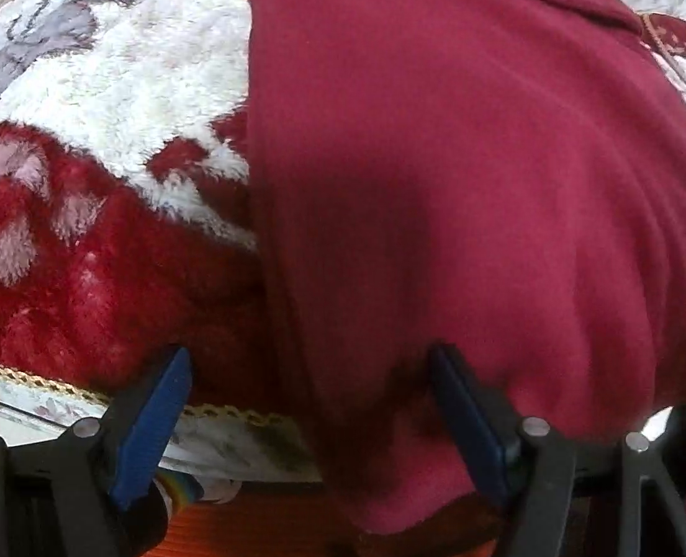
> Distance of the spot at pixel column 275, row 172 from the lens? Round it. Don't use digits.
twelve centimetres
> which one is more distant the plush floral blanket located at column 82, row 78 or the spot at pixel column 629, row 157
the spot at pixel column 629, row 157
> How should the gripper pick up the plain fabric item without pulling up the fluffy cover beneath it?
Pinch only the top layer of its hanging edge and lift gently.
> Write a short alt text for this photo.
An open gripper with blue pads reaches toward a plain dark red cloth draped over a fluffy red and white blanket.
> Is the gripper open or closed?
Open
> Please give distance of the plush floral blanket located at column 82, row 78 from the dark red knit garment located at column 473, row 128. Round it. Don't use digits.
sixteen centimetres
